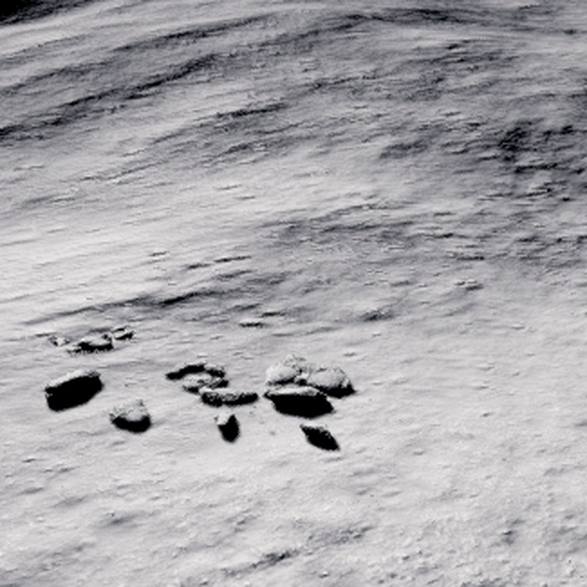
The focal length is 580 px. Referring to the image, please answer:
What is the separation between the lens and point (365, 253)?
23963 mm

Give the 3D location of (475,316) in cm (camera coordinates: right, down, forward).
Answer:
(606, 79, 1864)

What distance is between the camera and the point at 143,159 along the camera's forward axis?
45862 mm

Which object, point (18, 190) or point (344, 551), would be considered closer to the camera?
point (344, 551)

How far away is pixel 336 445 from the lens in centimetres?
1207

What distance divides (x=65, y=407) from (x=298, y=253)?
12324mm

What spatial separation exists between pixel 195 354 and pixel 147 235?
1302cm

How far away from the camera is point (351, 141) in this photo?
41.8 m

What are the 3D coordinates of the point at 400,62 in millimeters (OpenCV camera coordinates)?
(10853, -22850, 59474)

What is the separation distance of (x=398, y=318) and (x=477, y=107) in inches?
1282

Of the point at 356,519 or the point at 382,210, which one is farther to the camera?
the point at 382,210

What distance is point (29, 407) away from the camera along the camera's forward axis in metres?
14.4

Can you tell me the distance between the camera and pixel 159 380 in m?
15.6

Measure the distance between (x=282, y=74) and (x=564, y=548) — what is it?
58.7 m

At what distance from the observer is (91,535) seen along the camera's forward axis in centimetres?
977

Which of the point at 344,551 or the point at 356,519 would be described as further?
the point at 356,519

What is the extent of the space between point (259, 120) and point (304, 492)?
142 feet

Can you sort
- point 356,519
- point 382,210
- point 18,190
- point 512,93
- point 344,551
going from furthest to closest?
point 512,93 → point 18,190 → point 382,210 → point 356,519 → point 344,551

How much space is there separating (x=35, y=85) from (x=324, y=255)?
60.0m

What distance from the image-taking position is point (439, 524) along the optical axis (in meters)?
9.44

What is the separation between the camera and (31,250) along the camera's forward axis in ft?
95.7

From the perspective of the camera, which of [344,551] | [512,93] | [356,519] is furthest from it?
[512,93]

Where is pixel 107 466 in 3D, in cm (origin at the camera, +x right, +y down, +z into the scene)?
(-368, 350, 1172)
